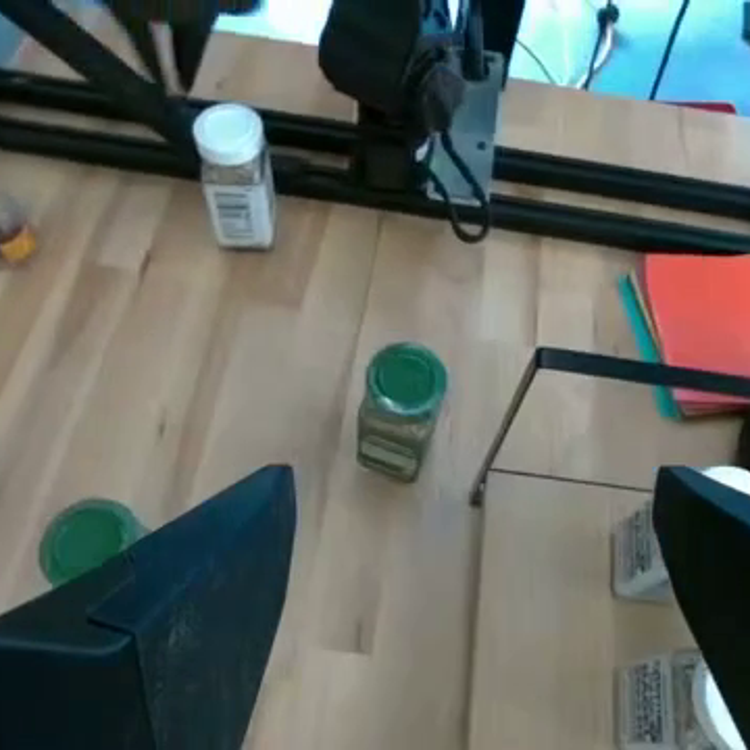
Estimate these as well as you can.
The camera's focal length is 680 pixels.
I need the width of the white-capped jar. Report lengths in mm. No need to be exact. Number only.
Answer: 46
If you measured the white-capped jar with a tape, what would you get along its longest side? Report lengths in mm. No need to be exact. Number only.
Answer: 107
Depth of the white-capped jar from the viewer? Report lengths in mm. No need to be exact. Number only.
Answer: 456
